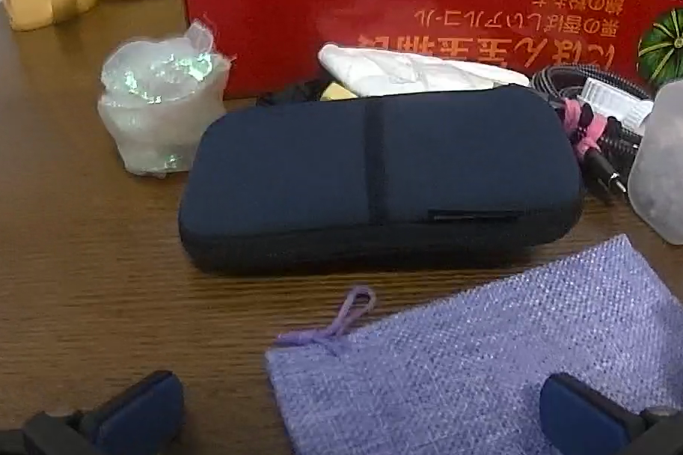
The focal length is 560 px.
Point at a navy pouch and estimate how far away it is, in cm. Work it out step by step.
Location: (473, 172)
Opposite edges: (182, 197), (578, 165)
Apparent size = sqrt((578 - 182)^2 + (197 - 165)^2) = 397 px
Physical size ≈ 14.0 cm
Distance = focal length * physical size / apparent size = 560 * 14.0 / 397 = 19.7 cm
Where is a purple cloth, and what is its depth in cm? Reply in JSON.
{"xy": [411, 419], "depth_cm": 14.6}
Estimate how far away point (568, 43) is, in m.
0.291
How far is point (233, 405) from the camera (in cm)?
15.6
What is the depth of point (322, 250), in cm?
18.2
